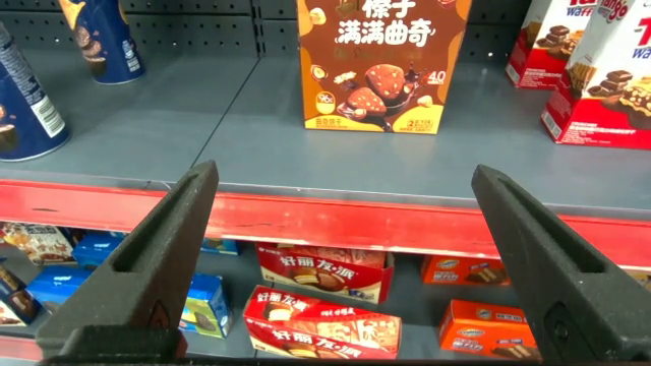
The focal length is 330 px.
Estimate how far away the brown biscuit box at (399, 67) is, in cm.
28.7
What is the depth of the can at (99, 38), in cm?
38.1
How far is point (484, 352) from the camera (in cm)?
55.3
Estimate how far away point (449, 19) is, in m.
0.260
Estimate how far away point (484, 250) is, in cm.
27.7
